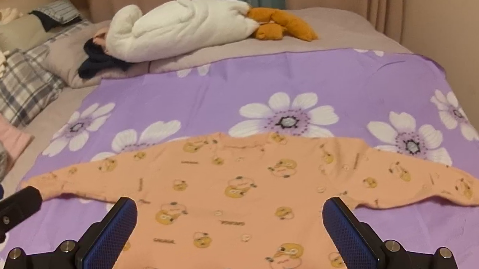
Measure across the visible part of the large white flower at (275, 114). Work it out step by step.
Physical span ≈ 22.6 cm
Endpoints: (240, 114), (336, 114)
Apparent span = 336 - 240 = 96 px
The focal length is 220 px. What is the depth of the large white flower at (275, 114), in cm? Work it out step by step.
Distance = focal length · physical span / apparent span = 220 · 22.6 / 96 = 51.8 cm
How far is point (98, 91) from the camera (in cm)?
72.4
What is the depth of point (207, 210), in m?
0.318
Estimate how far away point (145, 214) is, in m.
0.316
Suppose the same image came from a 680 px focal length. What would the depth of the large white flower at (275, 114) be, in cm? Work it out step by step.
Distance = focal length · physical span / apparent span = 680 · 22.6 / 96 = 160.1 cm
